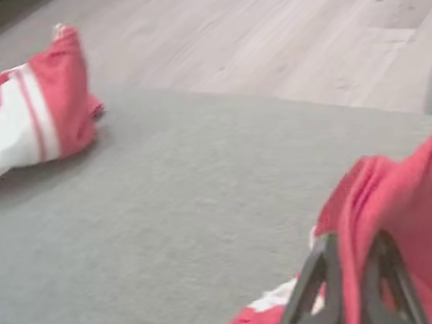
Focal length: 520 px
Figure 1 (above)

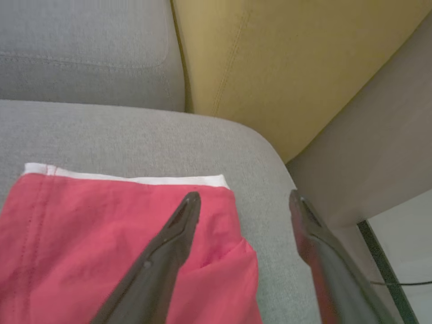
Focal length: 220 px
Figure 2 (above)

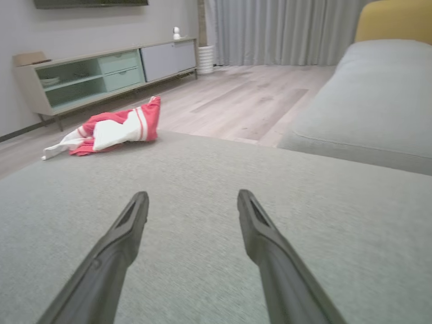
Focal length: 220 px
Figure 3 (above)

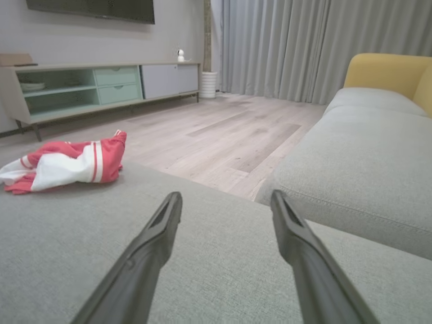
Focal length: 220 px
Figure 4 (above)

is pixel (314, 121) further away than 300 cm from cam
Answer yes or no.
No.
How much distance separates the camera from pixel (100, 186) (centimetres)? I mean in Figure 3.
31.7 cm.
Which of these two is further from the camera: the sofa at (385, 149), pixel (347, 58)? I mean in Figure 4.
Pixel (347, 58).
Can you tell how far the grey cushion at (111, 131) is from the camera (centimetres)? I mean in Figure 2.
24.5 cm.
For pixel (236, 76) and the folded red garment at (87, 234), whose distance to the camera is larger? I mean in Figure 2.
Pixel (236, 76).
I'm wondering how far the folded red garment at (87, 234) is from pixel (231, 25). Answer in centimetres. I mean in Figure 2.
30.9 cm.
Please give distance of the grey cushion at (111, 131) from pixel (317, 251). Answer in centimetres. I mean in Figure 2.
23.5 cm.
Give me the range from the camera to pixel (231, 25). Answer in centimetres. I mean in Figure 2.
31.8 cm.
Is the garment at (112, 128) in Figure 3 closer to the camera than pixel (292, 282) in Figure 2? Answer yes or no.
No.
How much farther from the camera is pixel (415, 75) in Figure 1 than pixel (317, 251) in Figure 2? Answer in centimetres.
94.4 cm.
